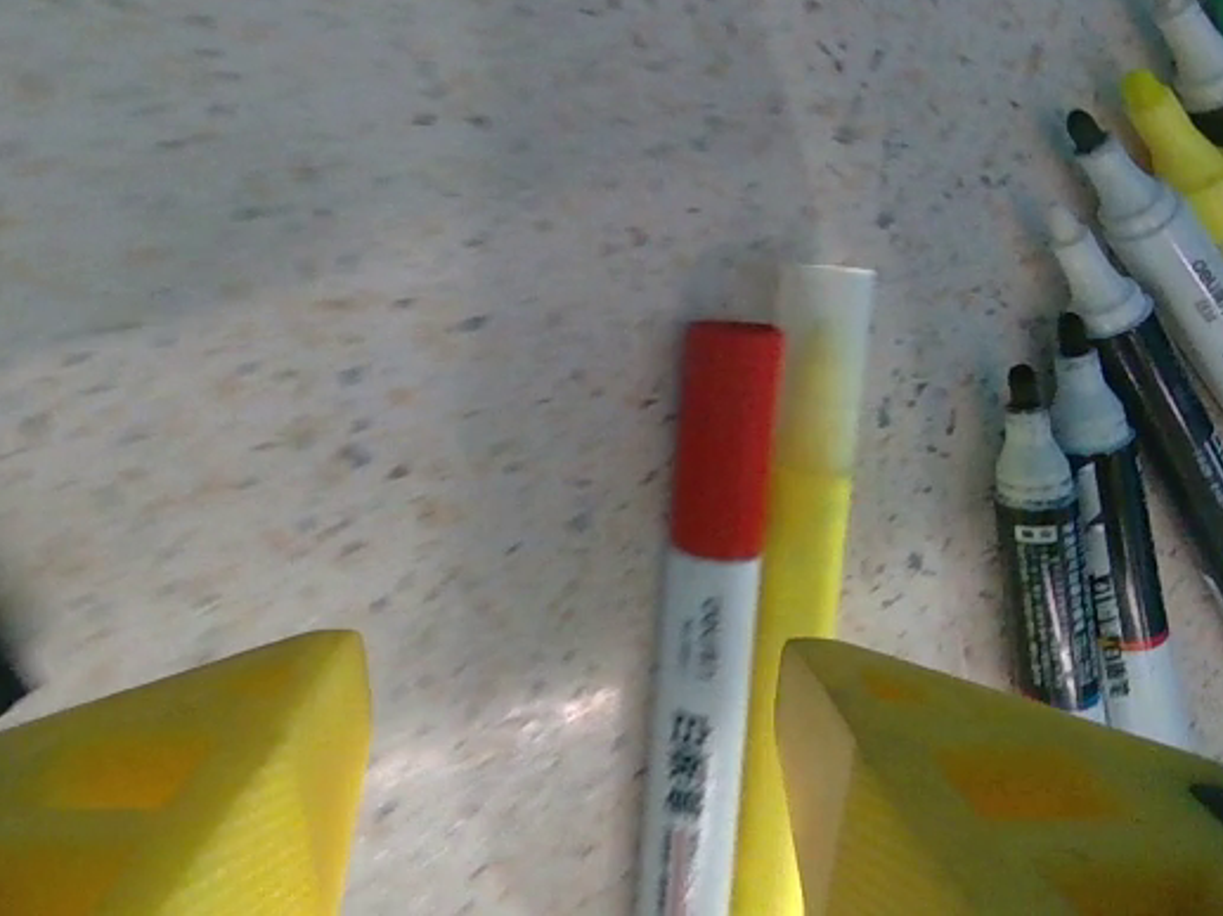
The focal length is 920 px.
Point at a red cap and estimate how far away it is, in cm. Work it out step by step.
Position in the image: (734, 360)
Edges: (715, 559), (736, 324)
Span in pixels = sqrt((736 - 715)^2 + (559 - 324)^2) = 236 px
True span ≈ 3.8 cm
Depth = focal length * true span / span in pixels = 920 * 3.8 / 236 = 14.8 cm
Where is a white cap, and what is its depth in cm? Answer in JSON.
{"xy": [1217, 69], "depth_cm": 17.2}
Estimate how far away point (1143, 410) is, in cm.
17.8
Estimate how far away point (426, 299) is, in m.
0.144
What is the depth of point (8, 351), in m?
0.127
